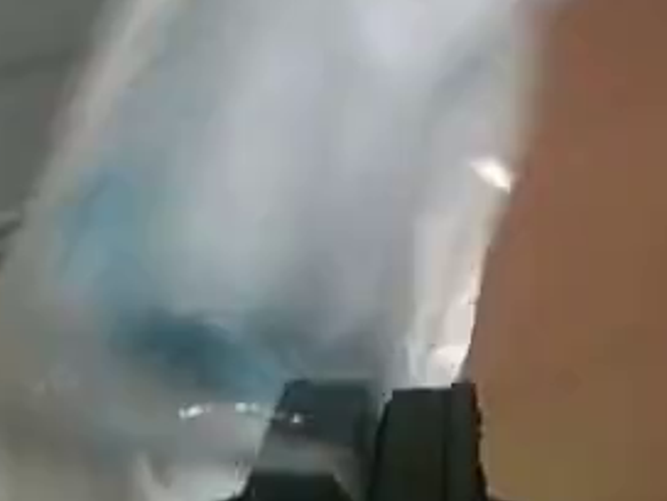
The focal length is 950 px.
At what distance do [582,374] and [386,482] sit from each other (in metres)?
0.333

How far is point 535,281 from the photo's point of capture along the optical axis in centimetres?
39.1

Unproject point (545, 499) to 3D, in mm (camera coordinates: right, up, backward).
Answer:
(108, -125, -487)

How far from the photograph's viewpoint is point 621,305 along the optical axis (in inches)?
16.30

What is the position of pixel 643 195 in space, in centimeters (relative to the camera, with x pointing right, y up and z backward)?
(12.7, 2.2, -37.8)

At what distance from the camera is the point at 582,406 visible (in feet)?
1.475

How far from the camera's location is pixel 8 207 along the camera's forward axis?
30.9cm

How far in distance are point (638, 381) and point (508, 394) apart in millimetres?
70

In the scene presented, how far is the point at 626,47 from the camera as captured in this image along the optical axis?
0.332 m

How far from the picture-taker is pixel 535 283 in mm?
392

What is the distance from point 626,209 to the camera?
38.1 centimetres

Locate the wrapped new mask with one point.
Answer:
(290, 82)

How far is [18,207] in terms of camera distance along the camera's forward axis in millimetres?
310
